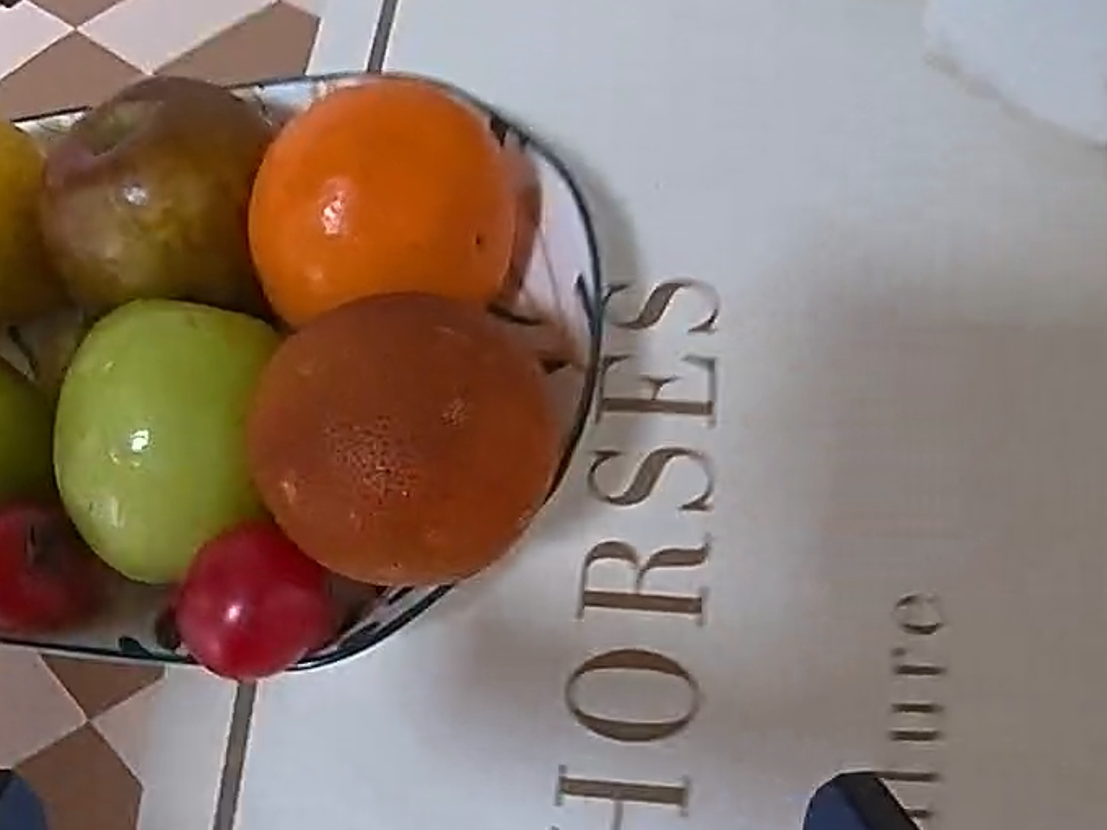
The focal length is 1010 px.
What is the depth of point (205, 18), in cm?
30.9
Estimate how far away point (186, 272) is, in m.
0.21
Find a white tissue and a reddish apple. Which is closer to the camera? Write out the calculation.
White tissue: pixel (1075, 48), depth ≈ 22.4 cm
Reddish apple: pixel (251, 606), depth ≈ 18.3 cm
Comparison: 18.3 < 22.4
Closer to the camera: reddish apple
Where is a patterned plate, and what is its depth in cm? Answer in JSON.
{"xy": [551, 305], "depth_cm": 21.9}
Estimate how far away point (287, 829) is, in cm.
21.3
